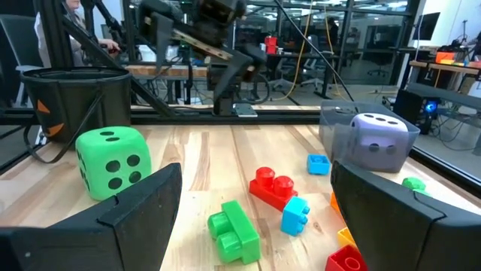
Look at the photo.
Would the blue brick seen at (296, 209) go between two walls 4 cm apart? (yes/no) Yes.
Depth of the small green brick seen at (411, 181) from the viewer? About 33.5 cm.
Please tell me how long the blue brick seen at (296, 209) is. About 4.4 cm.
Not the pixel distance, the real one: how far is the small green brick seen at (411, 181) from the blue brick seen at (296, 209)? About 18.2 cm.
